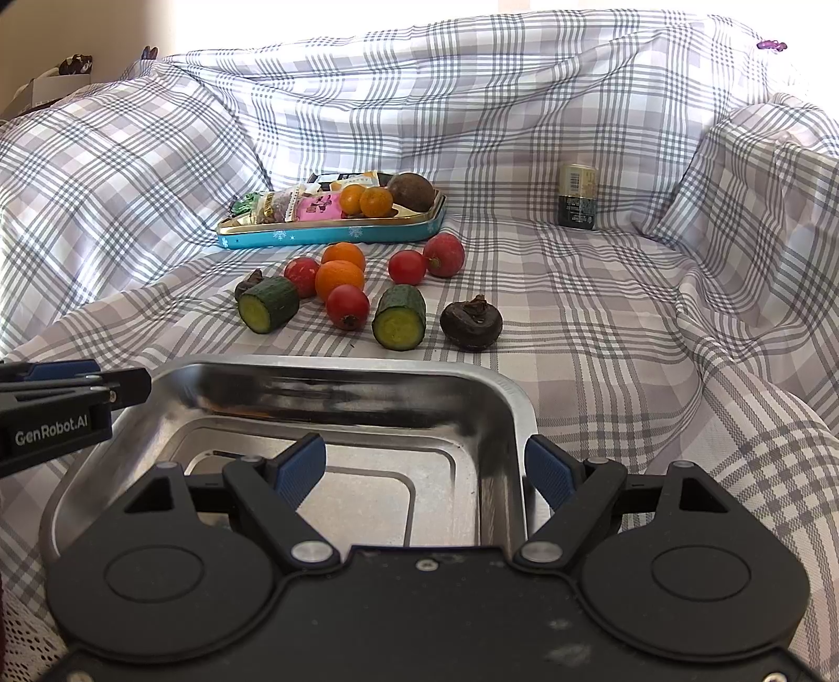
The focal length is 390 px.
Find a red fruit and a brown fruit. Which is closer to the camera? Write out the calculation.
Red fruit: at (444, 249), depth ≈ 34.3 cm
Brown fruit: at (412, 190), depth ≈ 44.7 cm
Compare the depths: 34.3 < 44.7
Answer: red fruit
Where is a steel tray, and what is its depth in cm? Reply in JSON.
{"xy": [423, 441], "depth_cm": 21.4}
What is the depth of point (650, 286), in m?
0.35
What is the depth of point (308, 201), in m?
0.46
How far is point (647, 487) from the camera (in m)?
0.08
